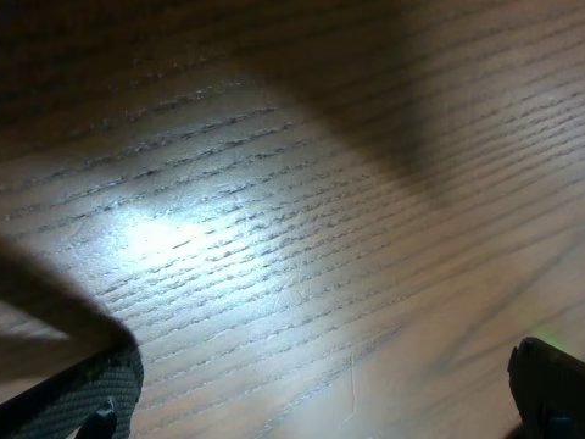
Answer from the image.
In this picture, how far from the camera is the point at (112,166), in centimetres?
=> It's about 8 cm away.
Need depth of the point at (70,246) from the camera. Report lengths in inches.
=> Roughly 3 in from the viewpoint.
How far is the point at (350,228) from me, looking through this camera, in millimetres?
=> About 106 mm from the camera.
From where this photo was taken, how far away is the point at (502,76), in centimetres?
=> The point at (502,76) sits about 10 cm away.
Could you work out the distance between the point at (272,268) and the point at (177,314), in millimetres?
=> Around 25 mm, point to point.
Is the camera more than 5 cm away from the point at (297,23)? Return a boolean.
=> true
